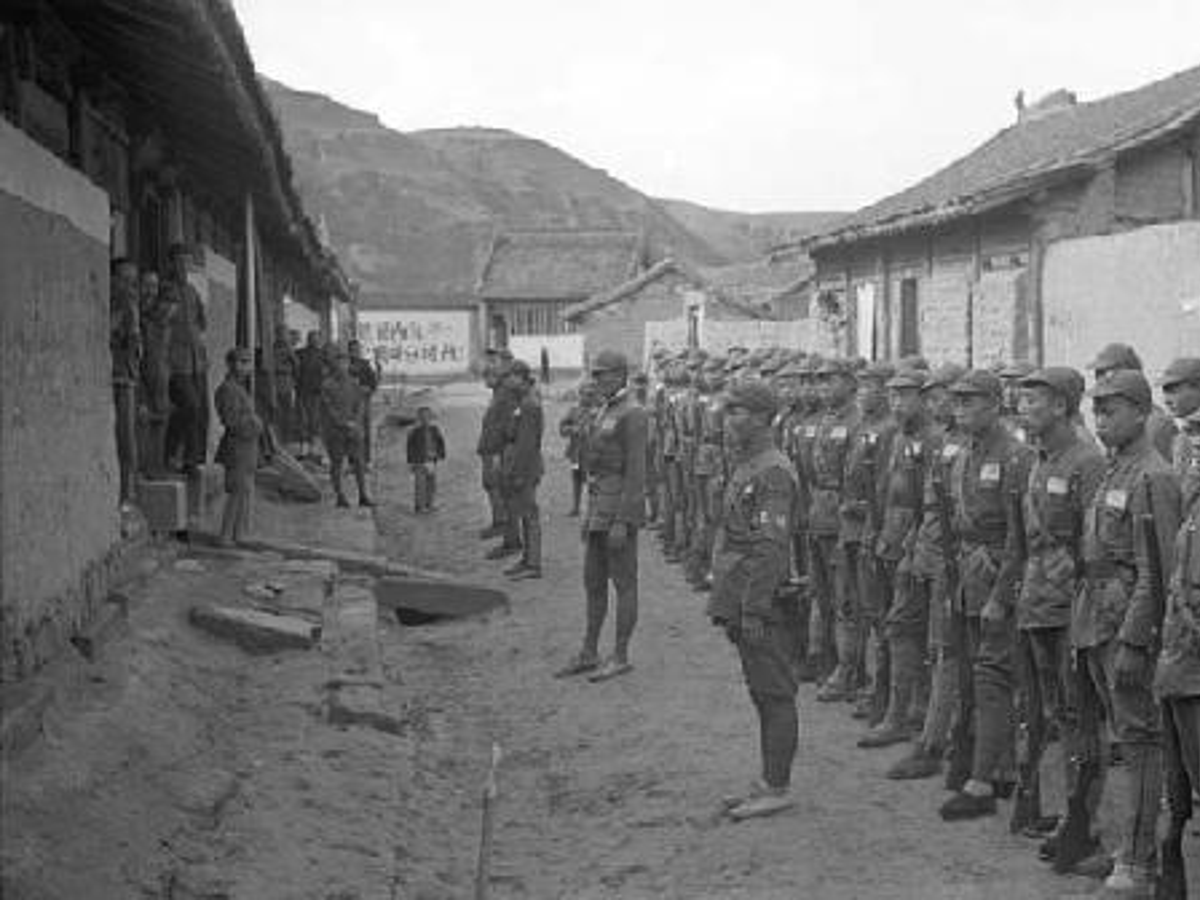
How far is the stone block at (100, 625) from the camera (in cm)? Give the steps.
Edges: (127, 597), (78, 653)
Real size ≈ 35.9 cm
Size in the image = √((127 − 78)² + (653 − 597)²) = 74 px
Focal length ≈ 1620 px
Depth = focal length × real size / size in the image = 1620 × 35.9 / 74 = 785.9 cm
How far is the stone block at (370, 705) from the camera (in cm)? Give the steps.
Edges: (323, 703), (403, 715)
Real size ≈ 40.8 cm
Size in the image = √((403 − 323)² + (715 − 703)²) = 81 px
Depth = focal length × real size / size in the image = 1620 × 40.8 / 81 = 816.0 cm
